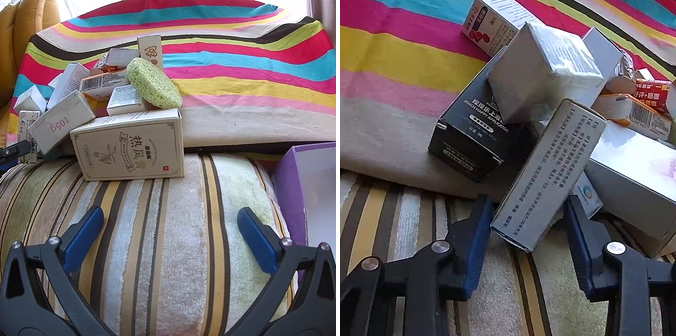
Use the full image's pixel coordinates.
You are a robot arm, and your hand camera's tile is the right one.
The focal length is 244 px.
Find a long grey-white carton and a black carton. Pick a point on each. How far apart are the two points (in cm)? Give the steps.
Long grey-white carton: pixel (551, 172), depth ~ 11.0 cm
Black carton: pixel (472, 137), depth ~ 11.5 cm
Offset in the image plane ~ 4.1 cm
Depth offset = 11.5 - 11.0 = 0.5 cm
Total distance = sqrt(offset in the image plane**2 + depth offset**2) = sqrt(4.1**2 + 0.5**2) = 4.1 cm
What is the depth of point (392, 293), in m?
0.061
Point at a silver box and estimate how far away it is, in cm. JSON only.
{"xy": [642, 172], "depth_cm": 14.0}
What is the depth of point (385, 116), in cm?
13.4
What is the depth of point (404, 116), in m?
0.141
